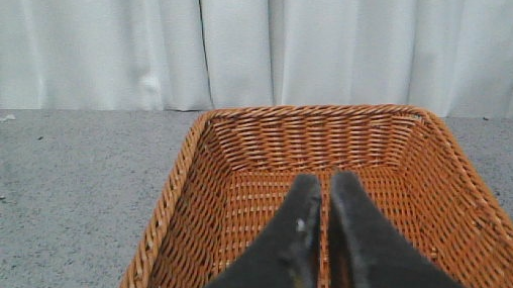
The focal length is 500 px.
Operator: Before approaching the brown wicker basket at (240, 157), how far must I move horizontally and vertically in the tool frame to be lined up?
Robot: left by 78mm, down by 166mm
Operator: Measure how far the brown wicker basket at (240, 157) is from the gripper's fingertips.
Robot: around 395mm
